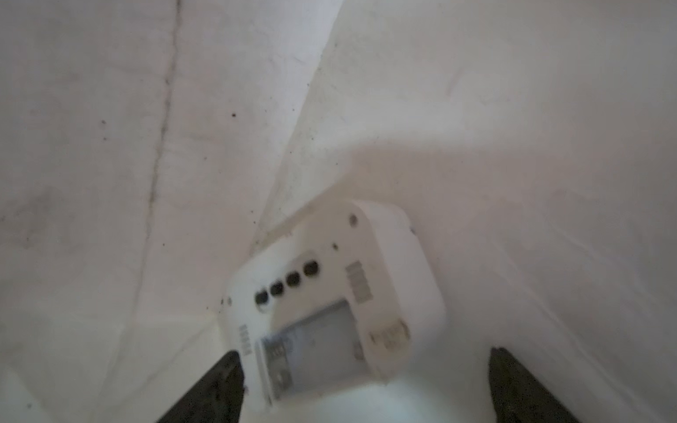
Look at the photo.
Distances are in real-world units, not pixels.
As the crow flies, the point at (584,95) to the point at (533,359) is 7.2 cm.
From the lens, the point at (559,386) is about 7.8 cm away.
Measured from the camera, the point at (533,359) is 8.3 cm away.
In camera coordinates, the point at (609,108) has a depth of 7.3 cm.
